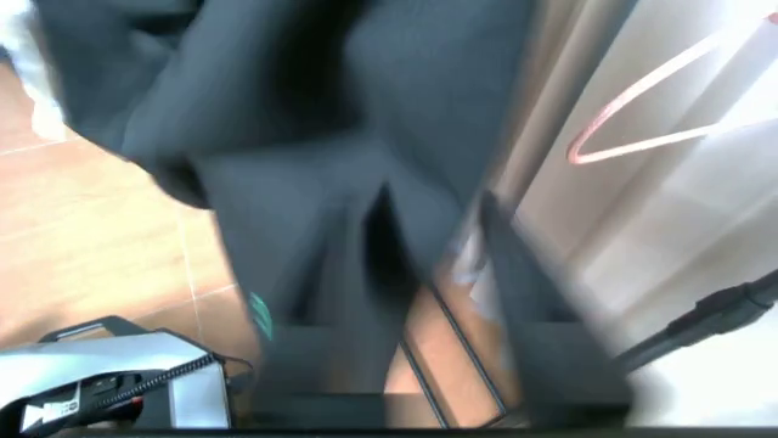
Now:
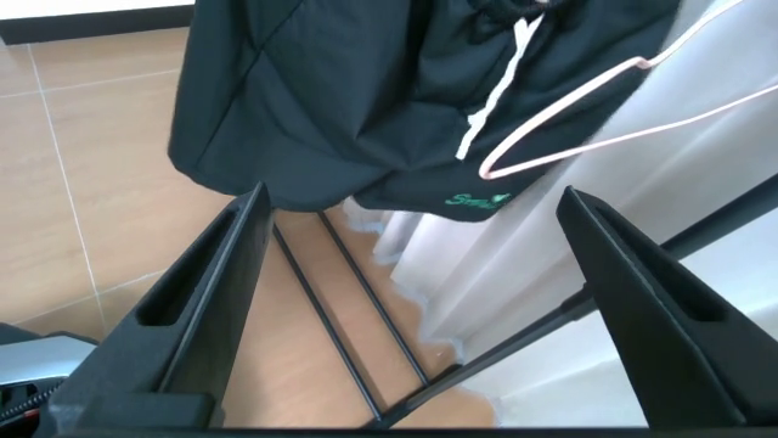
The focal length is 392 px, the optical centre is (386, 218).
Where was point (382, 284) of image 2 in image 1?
[460, 303]
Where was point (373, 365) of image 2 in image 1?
[449, 387]
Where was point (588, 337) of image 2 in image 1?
[703, 373]
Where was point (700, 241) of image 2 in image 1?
out of view
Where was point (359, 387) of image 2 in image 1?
[433, 409]
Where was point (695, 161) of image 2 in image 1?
out of view
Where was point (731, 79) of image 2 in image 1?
out of view
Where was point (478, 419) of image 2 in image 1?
out of view
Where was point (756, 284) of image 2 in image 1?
out of view
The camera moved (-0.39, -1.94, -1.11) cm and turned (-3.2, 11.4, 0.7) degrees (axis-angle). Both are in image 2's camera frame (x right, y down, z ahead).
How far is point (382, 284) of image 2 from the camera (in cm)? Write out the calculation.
In image 1: (460, 303)
Lens distortion: small
Without the rotation = (460, 303) rotated by (3.2, -11.4, -0.7) degrees = (382, 279)
Parallax in y = 279 - 284 = -5 px, too small to triangulate
Estimated depth ~ 127.5 cm
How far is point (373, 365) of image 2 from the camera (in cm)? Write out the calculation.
In image 1: (449, 387)
Lens distortion: small
Without the rotation = (449, 387) rotated by (3.2, -11.4, -0.7) degrees = (372, 359)
Parallax in y = 359 - 365 = -6 px, too small to triangulate
Estimated depth ~ 112.6 cm
